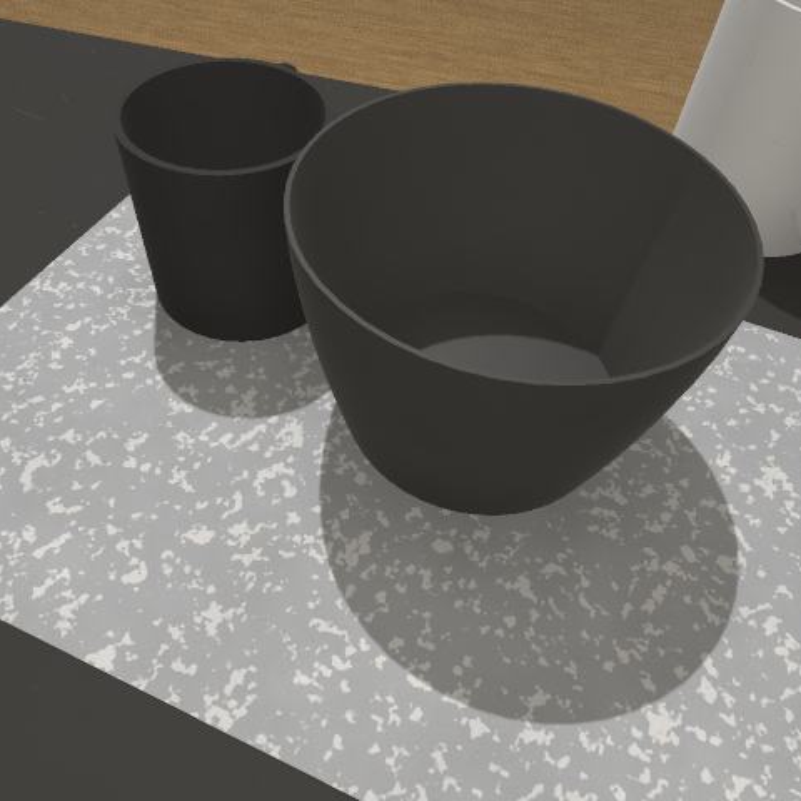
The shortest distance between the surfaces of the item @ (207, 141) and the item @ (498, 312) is 0.9 centimetres.
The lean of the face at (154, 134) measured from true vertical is 0 degrees.
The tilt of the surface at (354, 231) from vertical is 11 degrees.
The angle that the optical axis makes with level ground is 51 degrees.
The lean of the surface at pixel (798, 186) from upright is 0 degrees.
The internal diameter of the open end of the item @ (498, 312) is 13.8 centimetres.
